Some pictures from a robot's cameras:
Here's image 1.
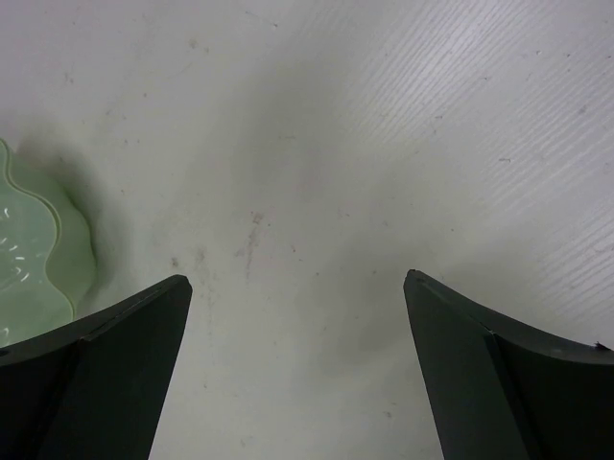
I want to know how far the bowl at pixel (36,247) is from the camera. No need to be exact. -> 40 centimeters.
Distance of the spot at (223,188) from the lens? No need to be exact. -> 28 centimeters.
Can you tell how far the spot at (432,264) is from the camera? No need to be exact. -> 22 centimeters.
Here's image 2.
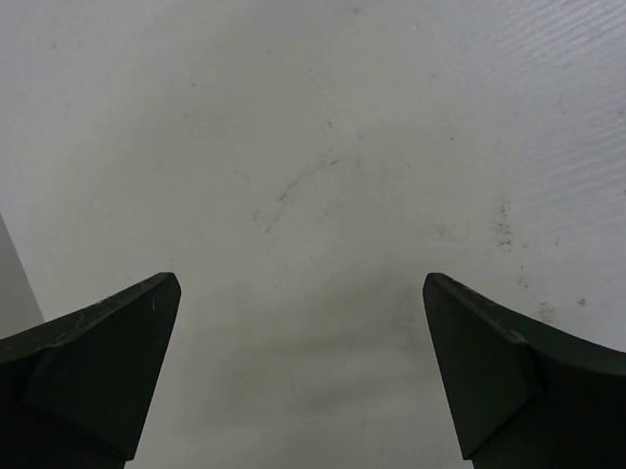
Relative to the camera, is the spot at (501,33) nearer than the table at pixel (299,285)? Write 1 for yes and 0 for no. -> 1
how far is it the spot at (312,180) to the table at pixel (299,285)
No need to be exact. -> 5 centimeters.
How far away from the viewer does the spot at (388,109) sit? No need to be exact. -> 17 centimeters.
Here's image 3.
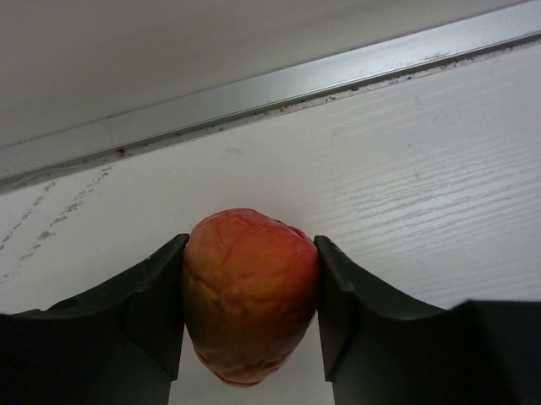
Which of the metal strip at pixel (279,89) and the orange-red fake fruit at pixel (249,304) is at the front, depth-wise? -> The orange-red fake fruit.
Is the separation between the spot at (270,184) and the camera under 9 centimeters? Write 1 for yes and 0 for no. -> 0
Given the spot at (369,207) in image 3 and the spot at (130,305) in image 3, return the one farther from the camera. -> The spot at (369,207) in image 3.
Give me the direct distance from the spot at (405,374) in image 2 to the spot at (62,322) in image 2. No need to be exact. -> 14 centimeters.
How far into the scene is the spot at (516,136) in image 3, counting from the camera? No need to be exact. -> 17 centimeters.
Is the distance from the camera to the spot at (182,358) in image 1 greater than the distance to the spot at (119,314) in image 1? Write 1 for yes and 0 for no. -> 1
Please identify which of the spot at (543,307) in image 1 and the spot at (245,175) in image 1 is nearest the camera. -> The spot at (543,307) in image 1.
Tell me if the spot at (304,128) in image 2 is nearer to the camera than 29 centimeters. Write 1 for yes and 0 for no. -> 1
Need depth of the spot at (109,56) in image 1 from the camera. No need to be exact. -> 30 centimeters.
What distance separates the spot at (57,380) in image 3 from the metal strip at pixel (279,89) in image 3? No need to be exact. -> 17 centimeters.
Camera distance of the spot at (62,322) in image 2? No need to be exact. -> 10 centimeters.
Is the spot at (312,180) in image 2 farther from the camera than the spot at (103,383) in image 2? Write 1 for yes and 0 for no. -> 1
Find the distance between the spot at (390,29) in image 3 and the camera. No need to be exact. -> 18 centimeters.
